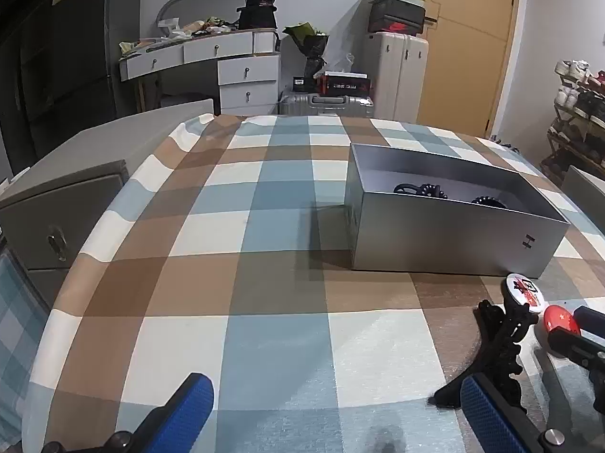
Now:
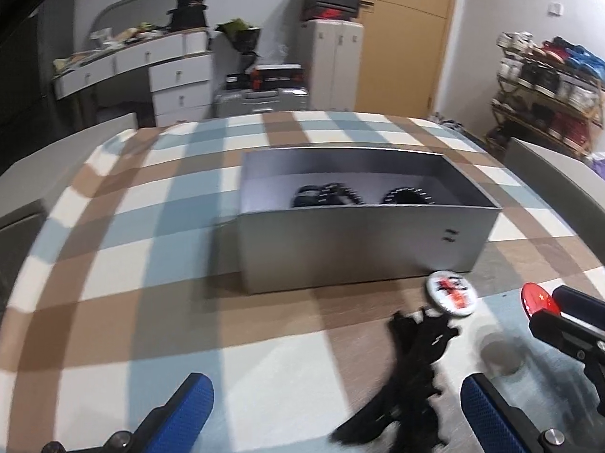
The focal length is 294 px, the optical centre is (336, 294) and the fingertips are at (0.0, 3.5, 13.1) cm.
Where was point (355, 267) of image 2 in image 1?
[447, 258]
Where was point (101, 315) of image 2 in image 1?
[194, 271]
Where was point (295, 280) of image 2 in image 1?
[395, 262]
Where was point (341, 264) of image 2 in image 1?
[437, 254]
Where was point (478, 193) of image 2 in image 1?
[550, 209]
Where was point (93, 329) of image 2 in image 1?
[184, 283]
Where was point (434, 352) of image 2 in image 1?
[517, 335]
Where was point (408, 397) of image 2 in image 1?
[495, 372]
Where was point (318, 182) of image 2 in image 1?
[415, 182]
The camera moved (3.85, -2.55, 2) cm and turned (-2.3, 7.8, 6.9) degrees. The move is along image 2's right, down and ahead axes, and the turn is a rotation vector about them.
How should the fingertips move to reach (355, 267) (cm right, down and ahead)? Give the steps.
Same point in image 1: (447, 258)
Lens distortion: too large to triangulate
Depth by eye ≈ 19.5 cm
Right of the camera = (x - centre x) * depth / focal length = (355 - 336) * 19.5 / 294 = 1.3 cm
Down from the camera = (y - centre y) * depth / focal length = (267 - 294) * 19.5 / 294 = -1.8 cm
From the fingertips = (right, down, depth) - fingertips = (1.3, -1.8, 19.5) - (0.0, 3.5, 13.1) = (1.3, -5.3, 6.4) cm
Between the fingers? no
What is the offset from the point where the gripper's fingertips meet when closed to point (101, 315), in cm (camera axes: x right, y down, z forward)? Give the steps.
Same point in image 1: (194, 271)
Lens distortion: too large to triangulate
Depth by eye ≈ 16.5 cm
Right of the camera ≈ -17.4 cm
Down from the camera ≈ 1.5 cm
From the fingertips = (right, down, depth) - fingertips = (-17.4, 1.5, 16.5) - (0.0, 3.5, 13.1) = (-17.4, -2.0, 3.4) cm
Between the fingers? no
